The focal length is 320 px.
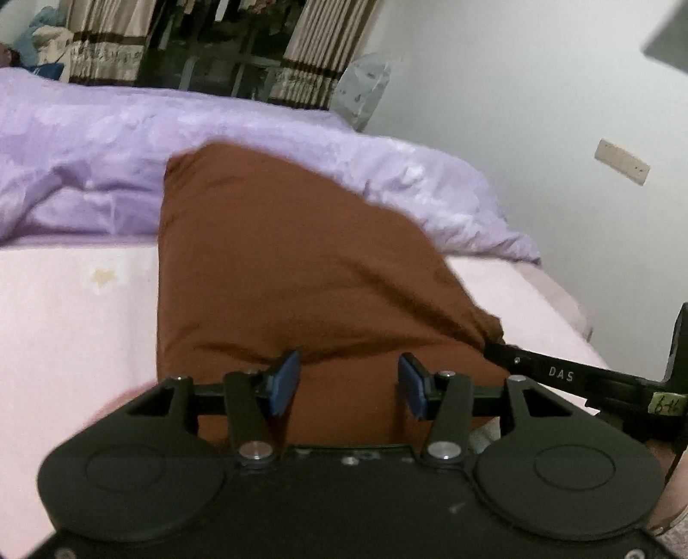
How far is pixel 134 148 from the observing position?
1.264ft

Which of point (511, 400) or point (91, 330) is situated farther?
point (91, 330)

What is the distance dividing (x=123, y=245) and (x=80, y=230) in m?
0.066

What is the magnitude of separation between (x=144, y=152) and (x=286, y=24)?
122.10 inches

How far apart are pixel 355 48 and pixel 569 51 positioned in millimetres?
1673

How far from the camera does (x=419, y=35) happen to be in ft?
5.785

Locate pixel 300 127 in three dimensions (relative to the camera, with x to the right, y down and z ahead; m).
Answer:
(-0.108, -0.317, 0.610)

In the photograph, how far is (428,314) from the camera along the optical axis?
0.678 ft

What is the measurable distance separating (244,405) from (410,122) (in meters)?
2.173

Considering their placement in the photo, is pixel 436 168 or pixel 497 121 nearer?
pixel 436 168

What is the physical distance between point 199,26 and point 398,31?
180.6cm

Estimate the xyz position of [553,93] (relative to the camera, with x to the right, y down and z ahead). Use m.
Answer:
(0.949, -0.880, 1.105)

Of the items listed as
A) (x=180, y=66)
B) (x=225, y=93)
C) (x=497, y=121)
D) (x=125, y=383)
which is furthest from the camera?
(x=225, y=93)

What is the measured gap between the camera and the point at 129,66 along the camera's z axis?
134.1cm

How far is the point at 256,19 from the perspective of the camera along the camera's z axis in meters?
2.137

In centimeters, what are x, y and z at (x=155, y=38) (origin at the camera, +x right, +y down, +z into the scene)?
(-183.0, -224.3, 189.5)

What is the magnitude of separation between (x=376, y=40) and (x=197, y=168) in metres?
2.618

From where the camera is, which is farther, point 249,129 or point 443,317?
point 249,129

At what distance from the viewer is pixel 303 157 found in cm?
54.4

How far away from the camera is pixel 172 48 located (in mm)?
2123

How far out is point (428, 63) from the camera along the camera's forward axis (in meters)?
1.735

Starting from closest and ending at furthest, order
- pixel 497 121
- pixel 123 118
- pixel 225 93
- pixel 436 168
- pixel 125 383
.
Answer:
pixel 125 383 < pixel 123 118 < pixel 436 168 < pixel 497 121 < pixel 225 93

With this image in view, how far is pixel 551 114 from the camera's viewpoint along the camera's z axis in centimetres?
113.3
